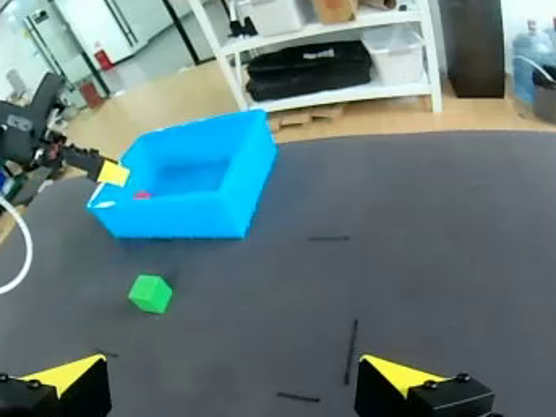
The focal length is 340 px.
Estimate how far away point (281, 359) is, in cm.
28.0
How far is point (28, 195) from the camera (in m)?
2.77
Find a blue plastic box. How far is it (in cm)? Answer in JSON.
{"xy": [200, 174], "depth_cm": 51.2}
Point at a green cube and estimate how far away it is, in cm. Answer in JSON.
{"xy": [149, 294], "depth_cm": 35.0}
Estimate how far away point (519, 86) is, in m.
1.28
